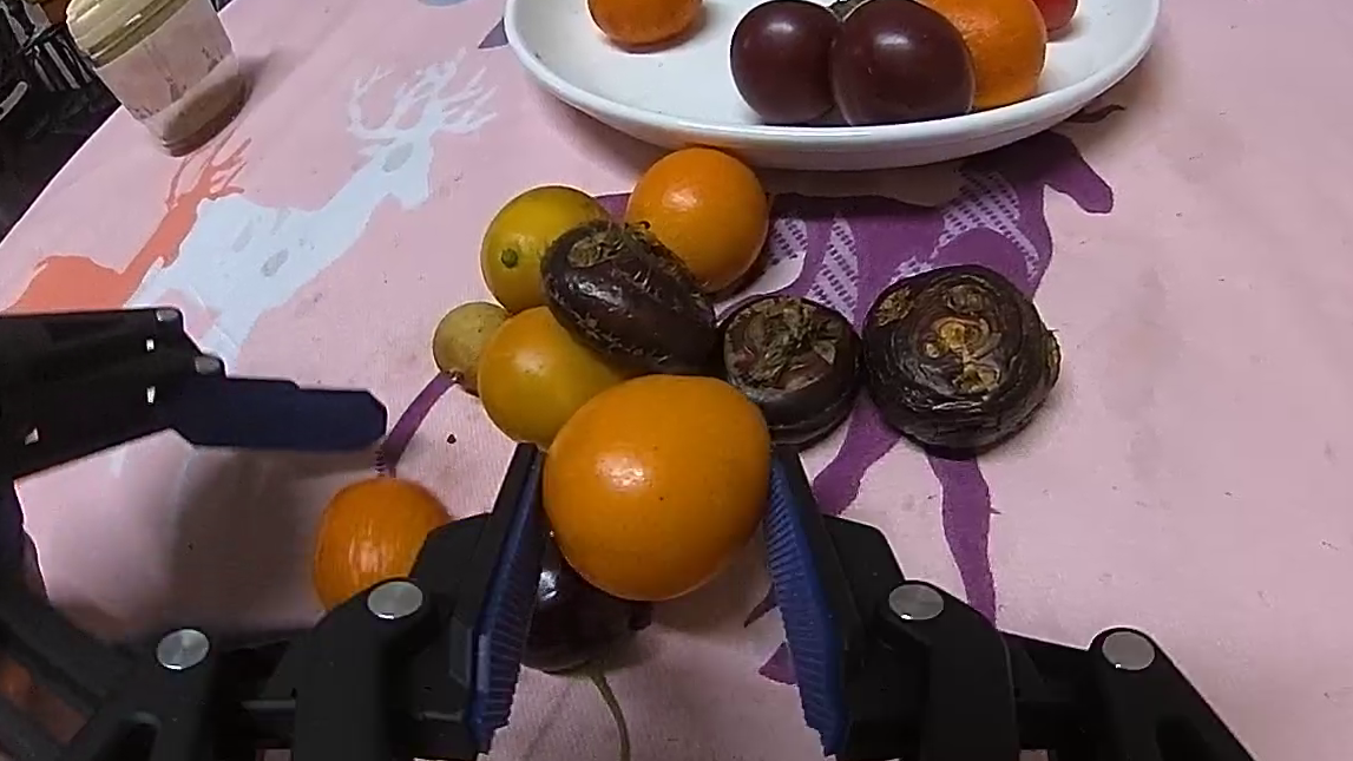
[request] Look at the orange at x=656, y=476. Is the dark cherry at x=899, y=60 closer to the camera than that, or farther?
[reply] Farther
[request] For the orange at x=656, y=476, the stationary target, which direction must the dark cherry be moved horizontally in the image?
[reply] Left
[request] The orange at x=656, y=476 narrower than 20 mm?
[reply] No
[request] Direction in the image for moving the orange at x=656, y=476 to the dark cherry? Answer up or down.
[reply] Up
